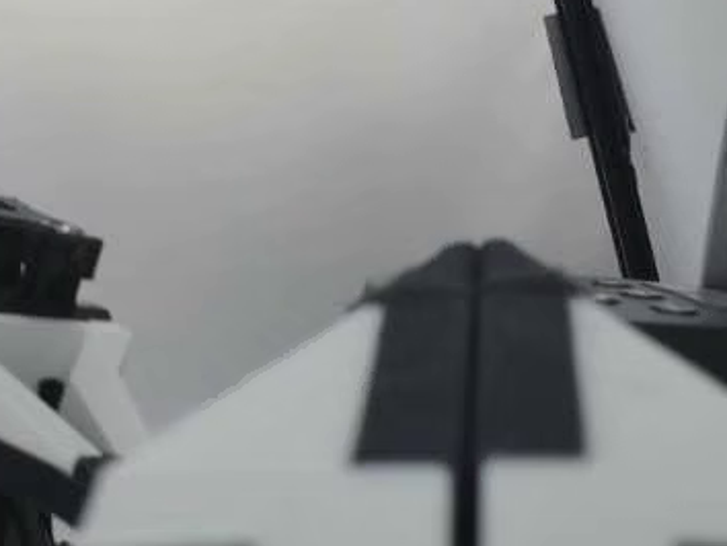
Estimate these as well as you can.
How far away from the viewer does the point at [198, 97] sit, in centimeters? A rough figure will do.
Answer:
97 cm.
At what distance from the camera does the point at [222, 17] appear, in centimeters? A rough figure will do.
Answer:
97 cm.
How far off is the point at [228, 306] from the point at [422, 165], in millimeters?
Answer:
180 mm.
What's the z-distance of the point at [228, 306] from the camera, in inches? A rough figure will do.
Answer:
39 in.
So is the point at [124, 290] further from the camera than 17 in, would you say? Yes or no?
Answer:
Yes.
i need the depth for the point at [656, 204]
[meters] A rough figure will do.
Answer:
0.83 m.
